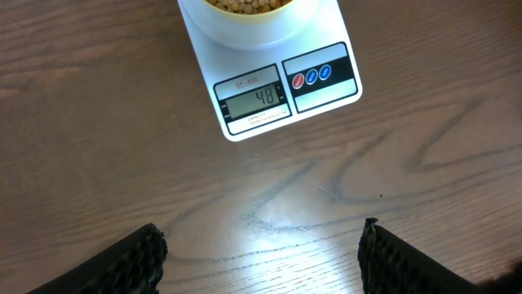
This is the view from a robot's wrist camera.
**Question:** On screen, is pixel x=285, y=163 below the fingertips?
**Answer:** no

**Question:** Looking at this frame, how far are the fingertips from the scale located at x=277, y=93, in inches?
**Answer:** 7.7 in

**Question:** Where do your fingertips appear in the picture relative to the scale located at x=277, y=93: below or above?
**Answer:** below

